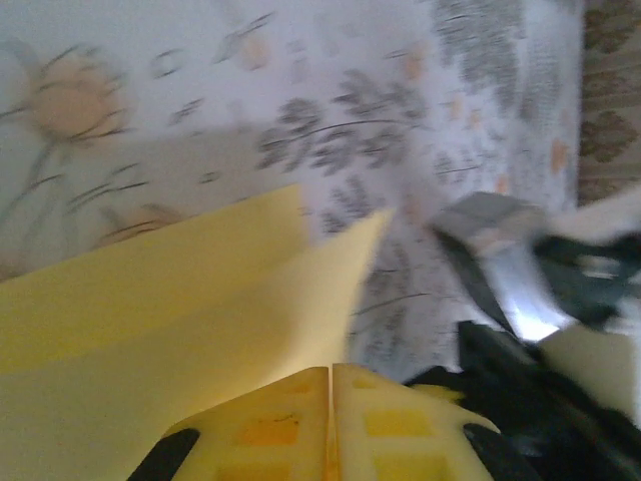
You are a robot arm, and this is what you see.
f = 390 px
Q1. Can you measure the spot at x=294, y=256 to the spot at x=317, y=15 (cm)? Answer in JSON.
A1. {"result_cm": 7.8}

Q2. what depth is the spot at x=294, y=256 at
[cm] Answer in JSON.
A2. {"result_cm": 12.5}

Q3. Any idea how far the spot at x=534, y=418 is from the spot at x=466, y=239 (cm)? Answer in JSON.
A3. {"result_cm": 5.9}

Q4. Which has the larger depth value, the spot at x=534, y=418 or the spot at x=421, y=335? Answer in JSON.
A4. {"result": "spot at x=421, y=335"}

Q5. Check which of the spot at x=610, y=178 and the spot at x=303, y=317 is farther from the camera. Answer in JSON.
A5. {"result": "spot at x=610, y=178"}

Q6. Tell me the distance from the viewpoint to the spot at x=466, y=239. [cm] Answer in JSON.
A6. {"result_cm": 11.6}

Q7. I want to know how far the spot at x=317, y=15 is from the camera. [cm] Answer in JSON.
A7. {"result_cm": 12.5}

